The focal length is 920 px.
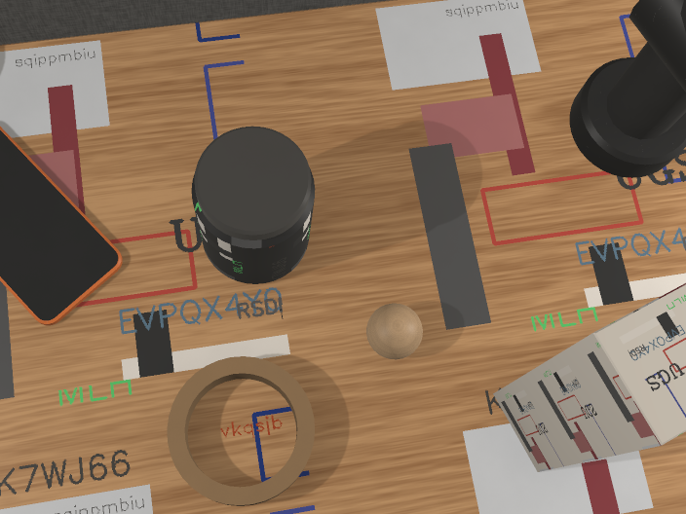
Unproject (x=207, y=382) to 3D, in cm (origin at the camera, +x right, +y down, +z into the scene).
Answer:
(-9.3, 8.6, 62.9)

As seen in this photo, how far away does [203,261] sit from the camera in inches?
26.70

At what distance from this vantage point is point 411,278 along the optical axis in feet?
2.252

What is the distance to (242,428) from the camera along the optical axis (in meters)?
0.646

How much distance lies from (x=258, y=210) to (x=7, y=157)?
9.05 inches

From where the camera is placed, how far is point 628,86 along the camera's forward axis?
2.163ft

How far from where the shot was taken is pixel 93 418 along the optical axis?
640 millimetres

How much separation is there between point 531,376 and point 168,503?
0.854 feet

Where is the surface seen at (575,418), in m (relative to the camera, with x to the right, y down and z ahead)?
(0.135, 0.094, 0.536)

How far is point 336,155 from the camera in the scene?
71.0cm

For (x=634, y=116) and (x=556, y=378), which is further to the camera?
(x=634, y=116)

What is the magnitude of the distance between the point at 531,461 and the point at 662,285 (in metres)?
0.170

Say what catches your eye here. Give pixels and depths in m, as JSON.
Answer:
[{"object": "phone", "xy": [23, 224], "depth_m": 0.667}, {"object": "jar", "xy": [253, 203], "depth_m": 0.572}, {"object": "ball", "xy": [394, 331], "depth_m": 0.634}]

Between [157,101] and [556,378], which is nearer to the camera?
[556,378]

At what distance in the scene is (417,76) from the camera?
735 mm

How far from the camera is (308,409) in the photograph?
629 mm

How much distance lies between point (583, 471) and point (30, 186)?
45.0 cm

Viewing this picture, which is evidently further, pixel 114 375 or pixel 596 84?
pixel 596 84
